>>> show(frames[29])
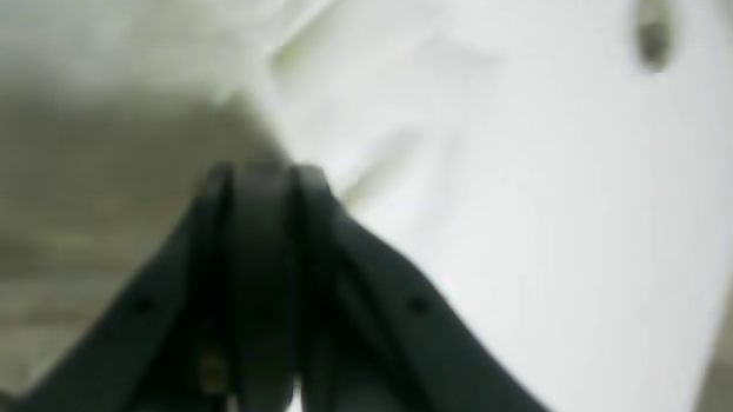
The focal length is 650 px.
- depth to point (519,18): 44.8 cm
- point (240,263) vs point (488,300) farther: Point (488,300)
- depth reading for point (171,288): 8.4 cm
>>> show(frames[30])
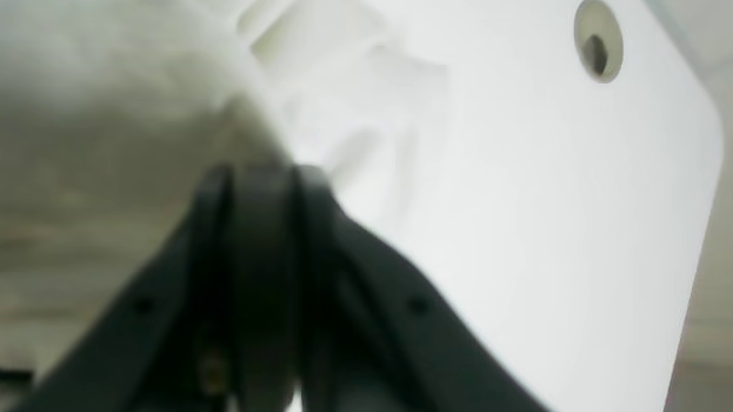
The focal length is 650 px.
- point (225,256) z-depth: 9.3 cm
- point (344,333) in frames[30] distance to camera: 9.1 cm
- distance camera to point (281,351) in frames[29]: 9.2 cm
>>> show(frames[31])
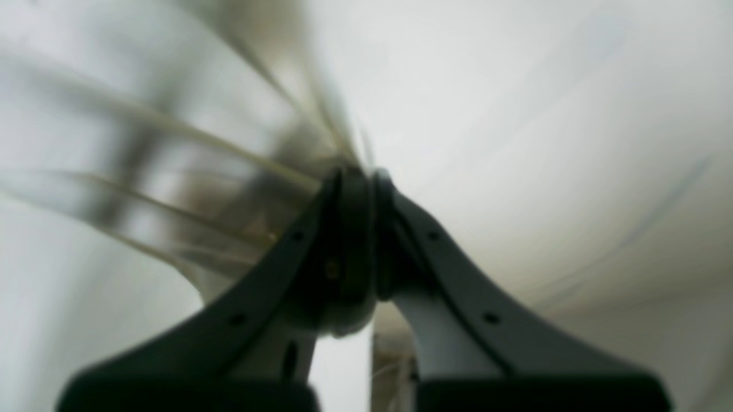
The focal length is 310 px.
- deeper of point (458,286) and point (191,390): Point (458,286)
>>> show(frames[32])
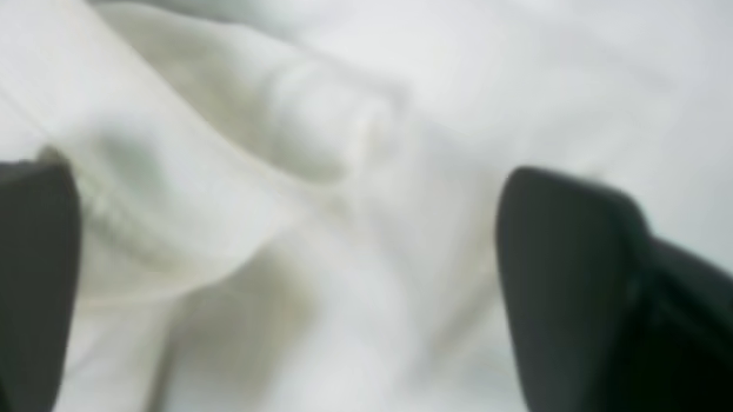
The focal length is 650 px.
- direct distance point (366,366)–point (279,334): 2.6 cm
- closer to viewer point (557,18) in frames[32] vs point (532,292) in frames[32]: Point (532,292) in frames[32]
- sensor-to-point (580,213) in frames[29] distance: 48.4 cm
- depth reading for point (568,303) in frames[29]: 47.0 cm
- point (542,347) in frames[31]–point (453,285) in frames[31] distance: 1.9 cm
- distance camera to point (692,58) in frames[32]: 18.1 cm
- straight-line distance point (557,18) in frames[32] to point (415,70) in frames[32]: 4.1 cm
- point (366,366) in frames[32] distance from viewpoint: 17.4 cm
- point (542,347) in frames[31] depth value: 5.2 cm
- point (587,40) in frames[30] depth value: 56.9 cm
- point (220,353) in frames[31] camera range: 5.0 cm
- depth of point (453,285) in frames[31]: 6.7 cm
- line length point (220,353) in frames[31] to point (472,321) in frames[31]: 4.3 cm
